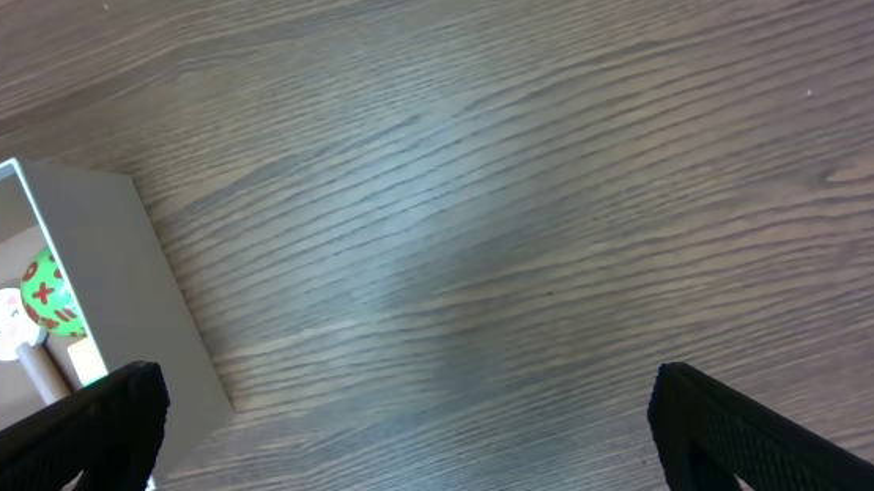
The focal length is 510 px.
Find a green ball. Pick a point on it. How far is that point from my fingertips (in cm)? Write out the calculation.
Where the fingertips would meet: pixel (399, 393), depth: about 9.5 cm
Green ball: pixel (49, 302), depth: about 29.9 cm
Ahead = object depth - fingertip depth = 29.9 - 9.5 = 20.4 cm
Right of the fingertips: about -20.7 cm
Down from the fingertips: about 2.3 cm
Straight-line distance = sqrt(ahead^2 + right^2 + down^2) = sqrt(20.4^2 + (-20.7)^2 + 2.3^2) = 29.2 cm
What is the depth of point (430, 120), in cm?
35.4
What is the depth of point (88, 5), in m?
0.38
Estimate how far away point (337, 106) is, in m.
0.36
